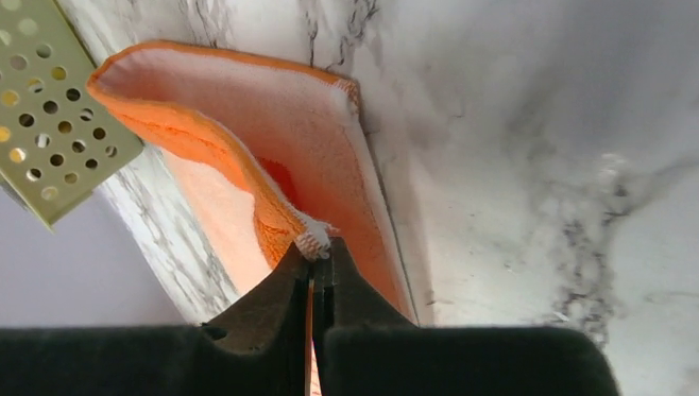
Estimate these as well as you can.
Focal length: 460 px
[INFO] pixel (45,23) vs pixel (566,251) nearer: pixel (566,251)
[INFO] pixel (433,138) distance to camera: 14.2 centimetres
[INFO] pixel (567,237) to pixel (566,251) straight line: 0.5 centimetres
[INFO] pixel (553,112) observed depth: 11.1 centimetres
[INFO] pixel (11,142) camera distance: 26.5 centimetres
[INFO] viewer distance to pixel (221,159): 18.7 centimetres
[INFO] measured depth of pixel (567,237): 13.3 centimetres
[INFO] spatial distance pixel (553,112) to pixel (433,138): 3.9 centimetres
